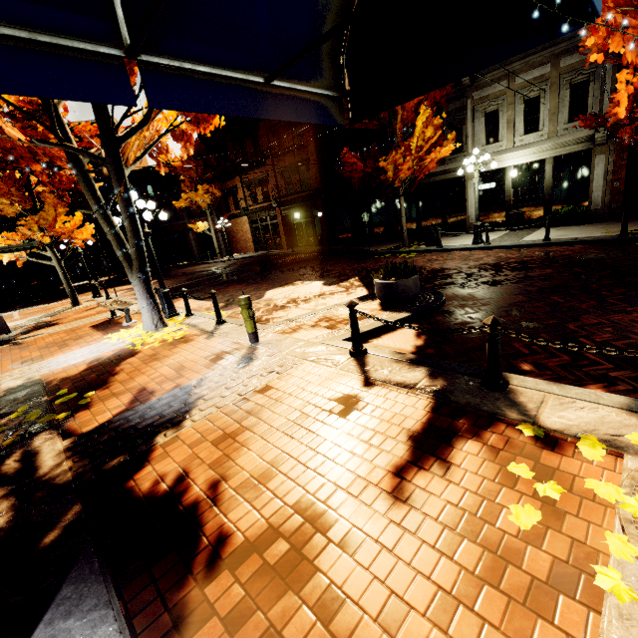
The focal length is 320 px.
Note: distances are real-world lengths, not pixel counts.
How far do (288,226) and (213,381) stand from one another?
953 inches

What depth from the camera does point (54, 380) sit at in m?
6.34

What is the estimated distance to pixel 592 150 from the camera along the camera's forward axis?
42.2 feet

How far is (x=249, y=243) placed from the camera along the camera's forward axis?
31703 mm

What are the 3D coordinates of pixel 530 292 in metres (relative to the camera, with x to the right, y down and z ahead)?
(4.61, -0.57, 6.94)

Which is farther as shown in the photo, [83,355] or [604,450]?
[83,355]

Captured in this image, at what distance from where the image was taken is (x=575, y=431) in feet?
9.21

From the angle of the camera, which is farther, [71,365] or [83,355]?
[83,355]

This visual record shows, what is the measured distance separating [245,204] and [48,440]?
2869 centimetres

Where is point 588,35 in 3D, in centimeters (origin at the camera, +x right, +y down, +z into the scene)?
(763, -803, 903)

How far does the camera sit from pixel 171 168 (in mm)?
27656

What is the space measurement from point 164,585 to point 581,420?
363cm

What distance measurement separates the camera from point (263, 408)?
4.06 meters

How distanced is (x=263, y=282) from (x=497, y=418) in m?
12.1

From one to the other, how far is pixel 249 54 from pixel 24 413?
6030mm

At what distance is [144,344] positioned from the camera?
7.67m

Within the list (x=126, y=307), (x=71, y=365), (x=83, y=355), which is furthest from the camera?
(x=126, y=307)

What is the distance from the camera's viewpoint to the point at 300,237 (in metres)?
27.8

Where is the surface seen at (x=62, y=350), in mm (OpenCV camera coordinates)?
(-6783, 830, 8430)

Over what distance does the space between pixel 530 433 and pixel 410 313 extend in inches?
150

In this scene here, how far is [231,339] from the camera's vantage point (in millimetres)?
6844

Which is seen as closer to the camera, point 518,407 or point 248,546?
point 248,546

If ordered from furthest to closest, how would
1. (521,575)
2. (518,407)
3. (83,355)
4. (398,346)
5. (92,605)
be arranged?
(83,355), (398,346), (518,407), (92,605), (521,575)
